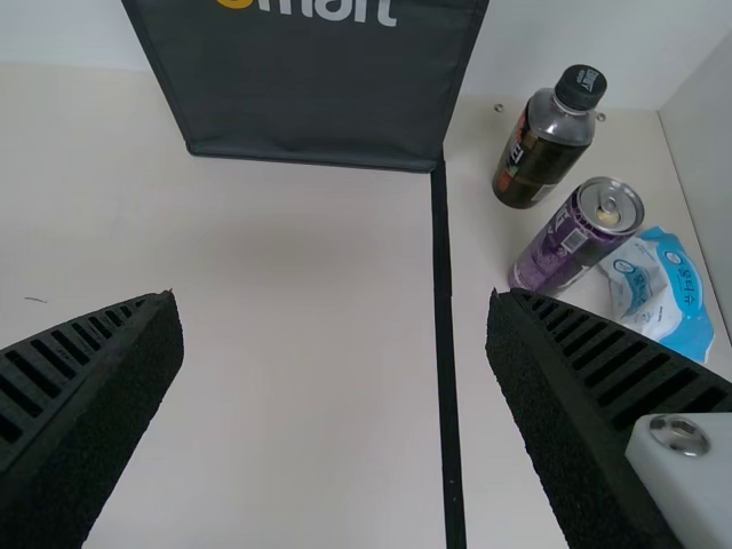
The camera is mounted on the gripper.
Let me know how far beyond the purple can located at (578,233) pixel (430,381) sits along the viewing direction. [centimeters]
Answer:
7.6 cm
The dark bottle located at (547,143) or pixel (639,117), farther from camera?
Answer:
pixel (639,117)
Pixel (213,65) — depth, in centimeters?
Answer:
41.8 cm
is pixel (55,474) nearer to camera compared to the blue-white packet located at (658,286)
Return a boolean.
Answer:
true
Which is the far one, pixel (679,400) or pixel (420,370)?
Answer:
pixel (420,370)
